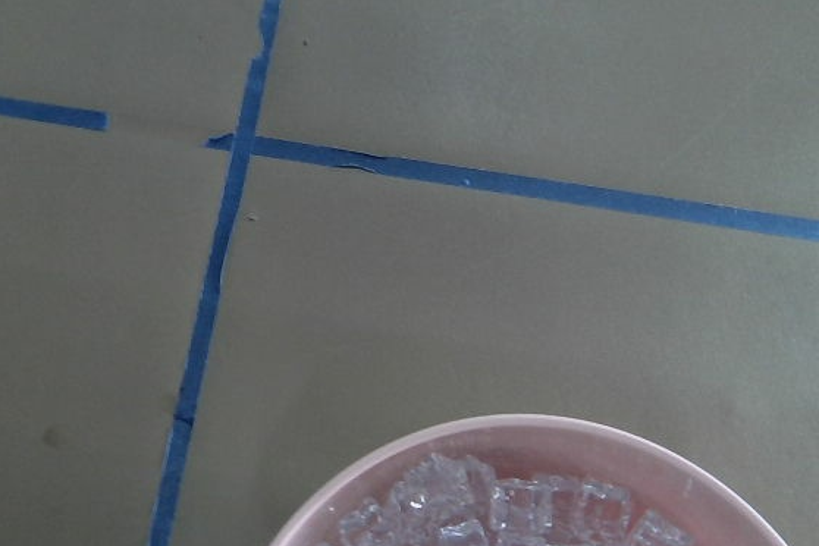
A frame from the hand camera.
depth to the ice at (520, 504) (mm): 267
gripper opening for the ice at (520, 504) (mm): 23
